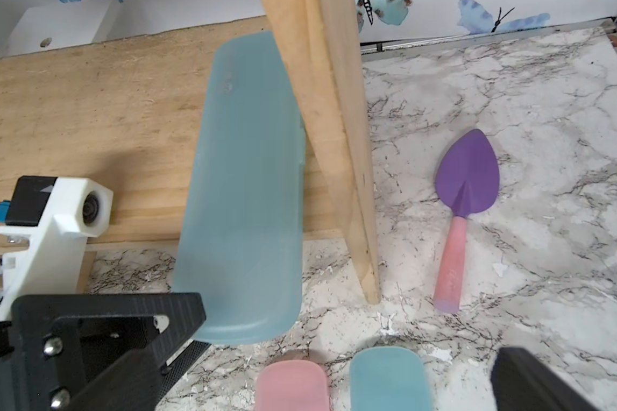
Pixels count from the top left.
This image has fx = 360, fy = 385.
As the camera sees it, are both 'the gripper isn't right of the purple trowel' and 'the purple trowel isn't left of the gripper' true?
yes
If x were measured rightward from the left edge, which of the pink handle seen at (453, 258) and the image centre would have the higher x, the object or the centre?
the object
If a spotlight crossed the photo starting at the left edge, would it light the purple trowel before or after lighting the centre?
after
